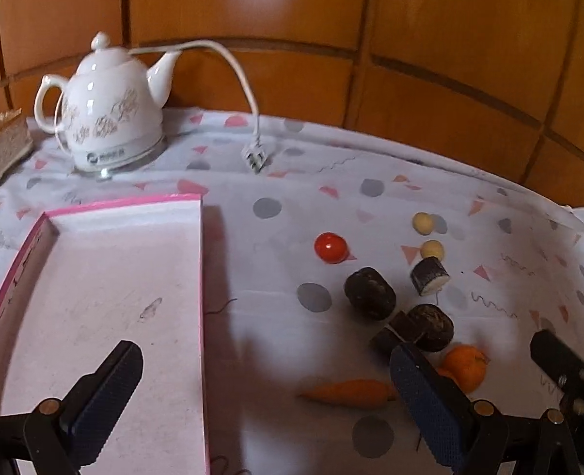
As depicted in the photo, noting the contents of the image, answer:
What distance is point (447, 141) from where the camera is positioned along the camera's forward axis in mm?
452

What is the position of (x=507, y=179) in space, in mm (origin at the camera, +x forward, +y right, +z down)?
(474, 434, -120)

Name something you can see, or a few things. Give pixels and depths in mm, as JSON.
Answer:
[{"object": "pink-rimmed white tray", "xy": [113, 275], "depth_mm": 226}, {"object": "red tomato", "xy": [329, 248], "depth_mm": 263}, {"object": "carrot", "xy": [348, 392], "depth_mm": 171}, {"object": "white kettle", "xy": [113, 110], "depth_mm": 297}]

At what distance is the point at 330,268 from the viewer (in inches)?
10.62

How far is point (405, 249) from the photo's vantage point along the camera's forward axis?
0.311 m

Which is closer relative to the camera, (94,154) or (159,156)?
(94,154)

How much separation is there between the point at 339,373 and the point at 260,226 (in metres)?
0.163

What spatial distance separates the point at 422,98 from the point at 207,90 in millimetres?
347

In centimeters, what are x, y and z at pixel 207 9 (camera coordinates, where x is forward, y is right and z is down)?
(34.1, -11.7, -34.9)

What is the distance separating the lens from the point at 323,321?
0.737 feet

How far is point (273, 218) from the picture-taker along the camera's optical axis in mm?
306

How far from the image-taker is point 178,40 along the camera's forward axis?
1.231 feet

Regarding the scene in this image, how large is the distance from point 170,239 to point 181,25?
1.157 ft

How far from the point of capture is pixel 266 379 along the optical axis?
183mm

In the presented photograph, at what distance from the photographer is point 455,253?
32.3 centimetres

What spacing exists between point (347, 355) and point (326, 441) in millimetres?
67

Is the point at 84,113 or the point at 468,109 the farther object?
the point at 468,109

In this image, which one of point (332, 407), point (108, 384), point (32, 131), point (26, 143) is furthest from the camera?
point (32, 131)
